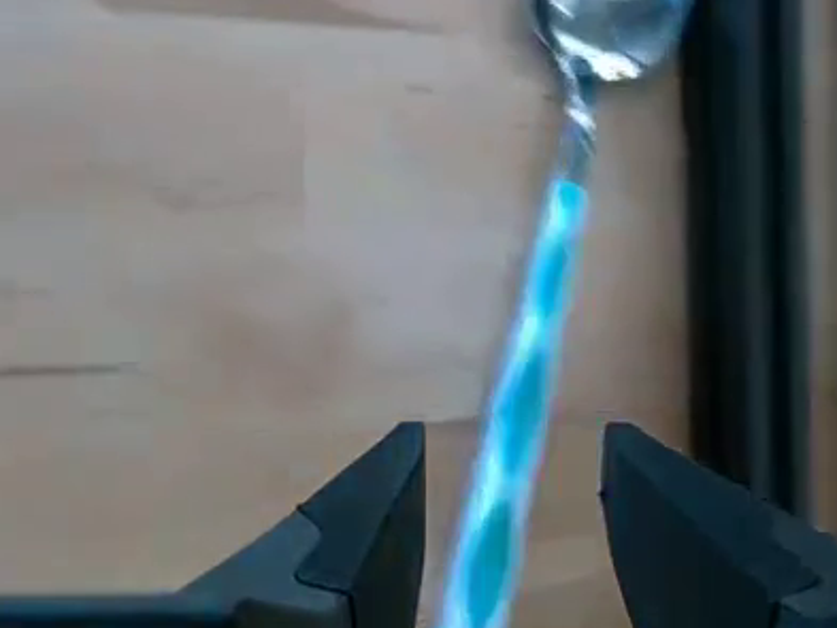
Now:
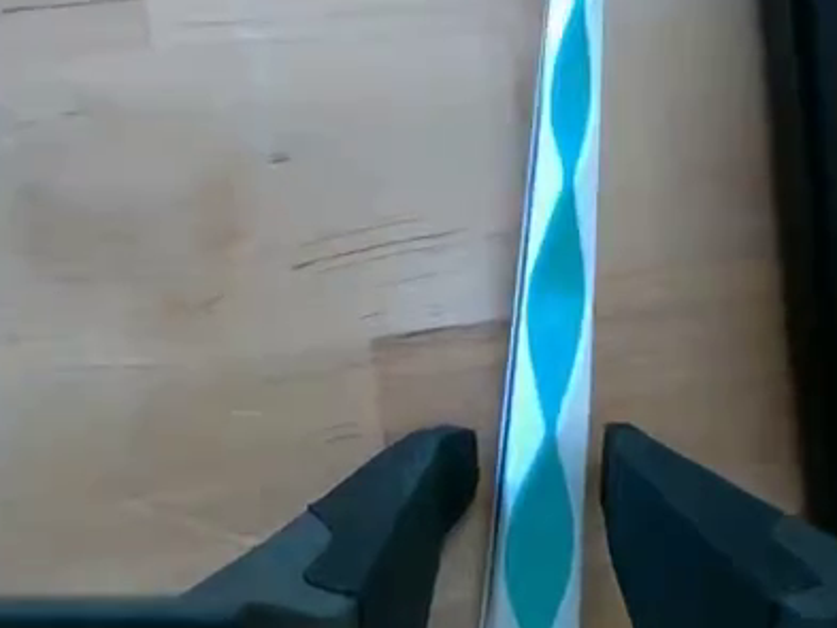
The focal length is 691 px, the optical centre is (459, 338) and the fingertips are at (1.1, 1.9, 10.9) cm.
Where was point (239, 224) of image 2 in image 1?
[343, 343]
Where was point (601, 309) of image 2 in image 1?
[559, 413]
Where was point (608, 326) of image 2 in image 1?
[563, 426]
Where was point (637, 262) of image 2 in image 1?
[591, 387]
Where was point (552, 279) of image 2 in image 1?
[522, 385]
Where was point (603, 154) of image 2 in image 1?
[576, 317]
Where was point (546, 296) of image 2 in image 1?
[516, 393]
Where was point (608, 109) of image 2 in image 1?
[581, 287]
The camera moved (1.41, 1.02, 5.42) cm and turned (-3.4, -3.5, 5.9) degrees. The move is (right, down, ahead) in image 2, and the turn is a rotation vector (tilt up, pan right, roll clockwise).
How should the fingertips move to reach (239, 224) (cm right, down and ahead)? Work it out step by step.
Same point in image 1: (343, 343)
Lens distortion: small
Corrected for the turn = (343, 343) rotated by (3.4, 3.5, -5.9) degrees = (385, 312)
Parallax in x = 385 − 239 = 146 px
Pixels from centre = 385 − 459 = -74 px
Depth = (focal length × move right − pixels from centre × move ahead) ÷ parallax = (691 × 1.41 − (-74) × 5.42) ÷ 146 = (974.31 − (-401.08)) ÷ 146 = 1375.39 ÷ 146 = 9.4 cm
Right of the camera = (x − centre x) × depth ÷ focal length = (239 − 459) × 9.4 ÷ 691 = -3.0 cm
Down from the camera = (y − centre y) × depth ÷ focal length = (224 − 338) × 9.4 ÷ 691 = -1.6 cm
From the fingertips = (right, down, depth) − fingertips = (-3.0, -1.6, 9.4) − (1.1, 1.9, 10.9) = (-4.1, -3.5, -1.5) cm
Is that point where the fingertips would close? no
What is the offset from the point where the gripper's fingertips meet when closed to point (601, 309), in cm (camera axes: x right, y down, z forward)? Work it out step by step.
Same point in image 1: (559, 413)
Lens distortion: small
Corrected for the turn = (559, 413) rotated by (3.4, 3.5, -5.9) degrees = (607, 359)
Parallax in y = 359 − 309 = 50 px
Pixels from centre = 359 − 338 = 21 px
Depth = (focal length × move down − pixels from centre × move ahead) ÷ parallax = (691 × 1.02 − 21 × 5.42) ÷ 50 = (704.82 − 113.82) ÷ 50 = 591 ÷ 50 = 11.8 cm
Right of the camera = (x − centre x) × depth ÷ focal length = (601 − 459) × 11.8 ÷ 691 = 2.4 cm
Down from the camera = (y − centre y) × depth ÷ focal length = (309 − 338) × 11.8 ÷ 691 = -0.5 cm
From the fingertips = (right, down, depth) − fingertips = (2.4, -0.5, 11.8) − (1.1, 1.9, 10.9) = (1.3, -2.4, 0.9) cm
Is that point where the fingertips would close? no
